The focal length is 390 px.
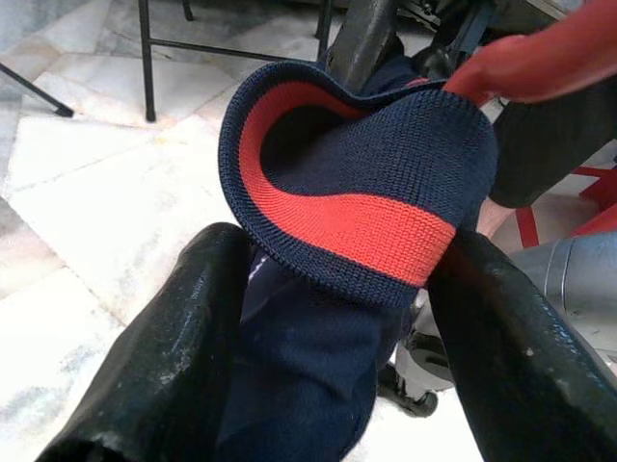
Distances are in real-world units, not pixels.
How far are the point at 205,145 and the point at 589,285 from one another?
2.685 ft

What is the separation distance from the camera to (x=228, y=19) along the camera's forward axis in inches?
43.61

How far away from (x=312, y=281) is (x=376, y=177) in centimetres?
2.4

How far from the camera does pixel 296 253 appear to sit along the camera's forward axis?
0.246 ft

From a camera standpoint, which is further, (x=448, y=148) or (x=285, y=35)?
(x=285, y=35)

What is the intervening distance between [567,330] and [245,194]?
63 millimetres

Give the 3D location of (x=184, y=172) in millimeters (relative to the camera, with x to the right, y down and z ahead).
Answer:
(-276, -134, 875)

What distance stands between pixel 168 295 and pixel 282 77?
5.2cm

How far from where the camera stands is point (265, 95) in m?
0.09

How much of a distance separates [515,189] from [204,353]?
0.67 metres

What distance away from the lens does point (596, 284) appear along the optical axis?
264 millimetres

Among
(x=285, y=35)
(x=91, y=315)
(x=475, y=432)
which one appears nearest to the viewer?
(x=475, y=432)

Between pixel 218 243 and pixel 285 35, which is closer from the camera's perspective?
pixel 218 243

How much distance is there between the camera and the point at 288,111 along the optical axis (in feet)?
0.30

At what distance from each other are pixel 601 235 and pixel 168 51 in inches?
41.82

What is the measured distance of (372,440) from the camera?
0.66 metres

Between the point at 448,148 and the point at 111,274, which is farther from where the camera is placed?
the point at 111,274

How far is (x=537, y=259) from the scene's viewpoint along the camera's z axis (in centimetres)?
31.3

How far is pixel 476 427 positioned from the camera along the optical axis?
0.229 feet

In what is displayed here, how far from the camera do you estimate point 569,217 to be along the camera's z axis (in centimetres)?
94.5

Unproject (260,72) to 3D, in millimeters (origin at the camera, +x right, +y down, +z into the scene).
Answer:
(-10, -34, 82)

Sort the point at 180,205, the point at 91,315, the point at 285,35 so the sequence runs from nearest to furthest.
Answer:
the point at 91,315 < the point at 180,205 < the point at 285,35

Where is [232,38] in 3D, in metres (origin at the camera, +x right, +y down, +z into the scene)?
(-0.207, -0.542, 1.079)
